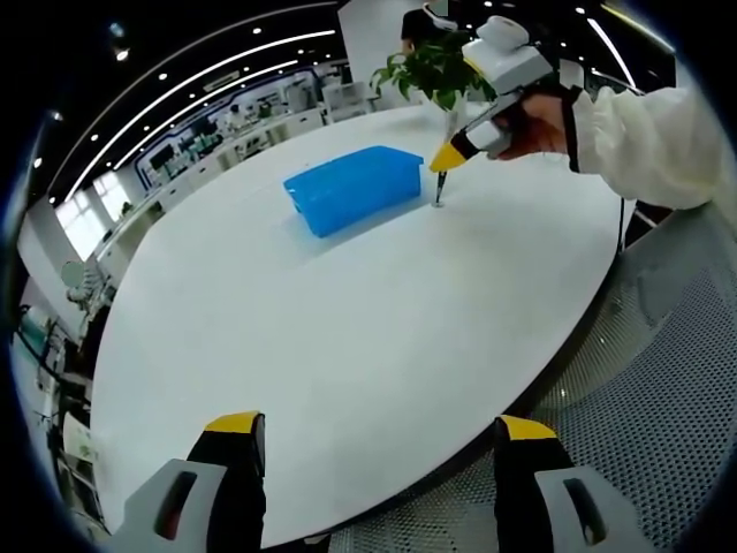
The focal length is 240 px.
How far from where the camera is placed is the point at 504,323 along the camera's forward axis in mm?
176

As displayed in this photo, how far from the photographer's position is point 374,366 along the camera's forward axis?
0.563 ft

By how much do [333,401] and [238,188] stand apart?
0.621 meters

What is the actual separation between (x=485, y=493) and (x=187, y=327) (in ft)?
1.118

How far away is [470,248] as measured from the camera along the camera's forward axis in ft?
0.761

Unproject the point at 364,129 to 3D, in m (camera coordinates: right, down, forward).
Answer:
(-0.065, -0.561, 0.660)

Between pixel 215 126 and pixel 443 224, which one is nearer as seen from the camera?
pixel 443 224

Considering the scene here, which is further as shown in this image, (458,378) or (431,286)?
(431,286)

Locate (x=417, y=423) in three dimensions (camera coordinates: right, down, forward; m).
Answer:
(0.021, 0.080, 0.142)

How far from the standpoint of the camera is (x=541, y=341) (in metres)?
0.159

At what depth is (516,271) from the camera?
20.5 cm

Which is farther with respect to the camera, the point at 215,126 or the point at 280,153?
the point at 215,126

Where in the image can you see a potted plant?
(432, 69)

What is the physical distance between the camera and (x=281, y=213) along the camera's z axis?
0.346 m

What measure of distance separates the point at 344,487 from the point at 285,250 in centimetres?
26.0

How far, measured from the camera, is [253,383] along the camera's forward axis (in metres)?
0.175

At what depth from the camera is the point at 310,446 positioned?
140 mm

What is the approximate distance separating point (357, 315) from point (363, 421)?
88mm
